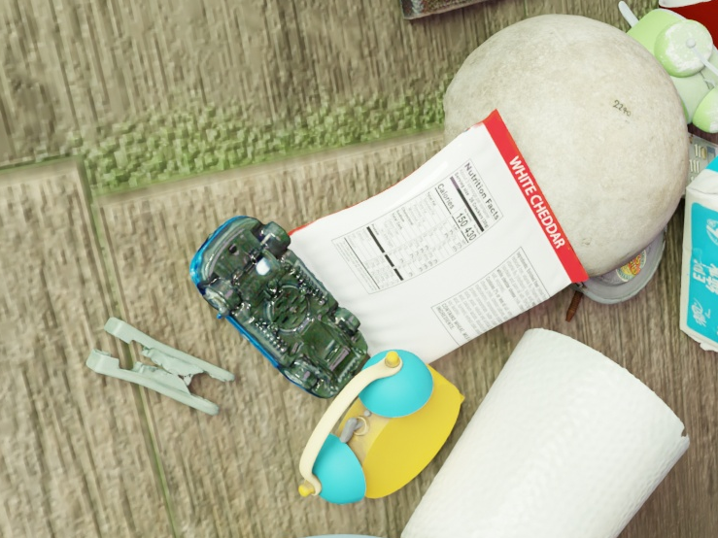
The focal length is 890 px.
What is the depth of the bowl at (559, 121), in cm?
56.8
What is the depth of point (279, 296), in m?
0.469
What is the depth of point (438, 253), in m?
0.513
